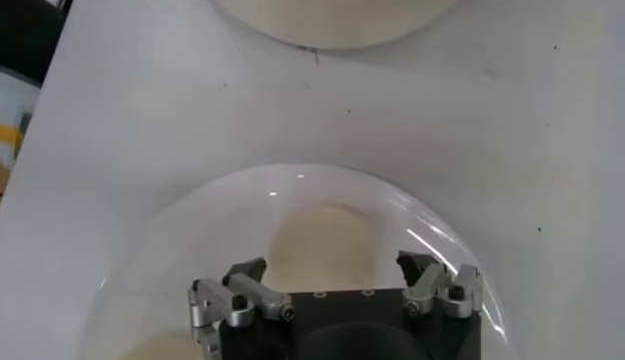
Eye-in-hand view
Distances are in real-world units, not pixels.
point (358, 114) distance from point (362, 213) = 88 mm
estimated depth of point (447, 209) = 278 mm
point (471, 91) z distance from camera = 299 mm
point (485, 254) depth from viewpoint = 272 mm
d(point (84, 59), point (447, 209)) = 339 mm
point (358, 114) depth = 291 mm
